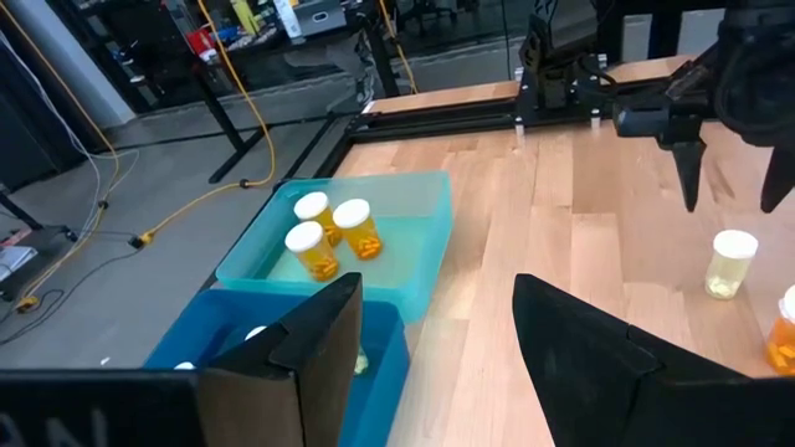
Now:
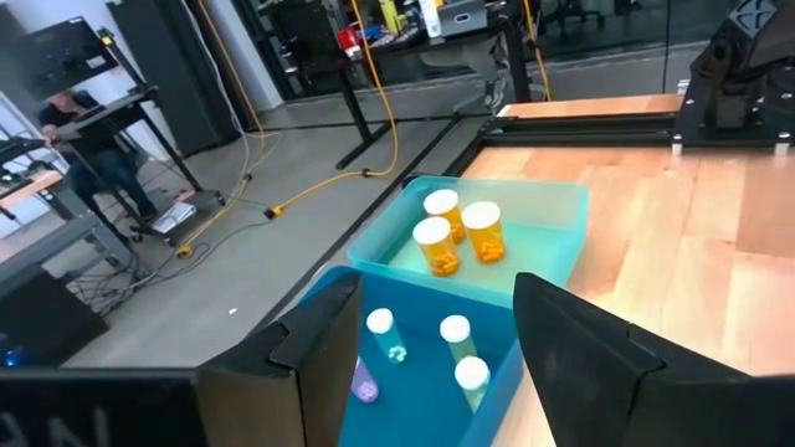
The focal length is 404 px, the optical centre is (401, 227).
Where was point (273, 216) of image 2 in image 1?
[142, 245]
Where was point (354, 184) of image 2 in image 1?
[233, 197]
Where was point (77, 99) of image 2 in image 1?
out of view
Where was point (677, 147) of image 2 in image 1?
[520, 128]
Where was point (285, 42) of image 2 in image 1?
[123, 48]
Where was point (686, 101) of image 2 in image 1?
[522, 86]
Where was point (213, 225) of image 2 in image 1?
[63, 266]
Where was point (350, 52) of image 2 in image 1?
[206, 56]
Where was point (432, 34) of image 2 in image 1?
[292, 34]
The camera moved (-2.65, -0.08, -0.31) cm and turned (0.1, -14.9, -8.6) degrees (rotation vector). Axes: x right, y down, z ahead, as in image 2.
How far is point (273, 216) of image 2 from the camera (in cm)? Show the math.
In image 1: (142, 245)
Lens distortion: small
Without the rotation = (142, 245) rotated by (-0.1, 14.9, 8.6) degrees = (271, 216)
Parallax in x = 271 − 273 = -2 px, too small to triangulate
Depth ≈ 289.1 cm
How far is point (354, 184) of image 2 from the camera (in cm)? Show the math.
In image 1: (233, 197)
Lens distortion: small
Without the rotation = (233, 197) rotated by (-0.1, 14.9, 8.6) degrees = (352, 184)
Parallax in x = 352 − 354 = -2 px, too small to triangulate
Depth ≈ 287.7 cm
